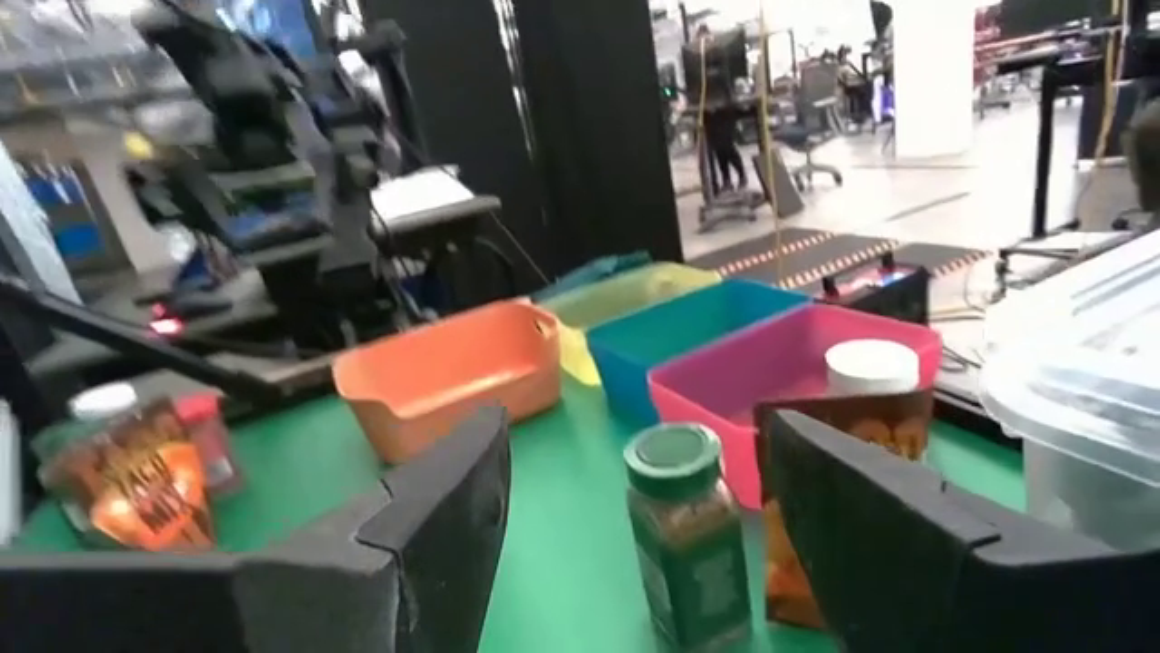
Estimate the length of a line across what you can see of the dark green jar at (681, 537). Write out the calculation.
Physical size ≈ 5.0 cm
Opposite edges: (636, 546), (739, 526)
Size in pixels = √((739 − 636)² + (546 − 526)²) = 105 px
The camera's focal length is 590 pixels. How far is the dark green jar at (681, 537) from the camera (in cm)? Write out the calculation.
Depth = focal length × physical size / size in pixels = 590 × 5.0 / 105 = 28.1 cm
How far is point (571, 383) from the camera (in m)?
0.622
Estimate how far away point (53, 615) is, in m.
0.036
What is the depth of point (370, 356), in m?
0.605
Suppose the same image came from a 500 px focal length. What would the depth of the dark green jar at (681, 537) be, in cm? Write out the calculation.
Depth = focal length × physical size / size in pixels = 500 × 5.0 / 105 = 23.8 cm
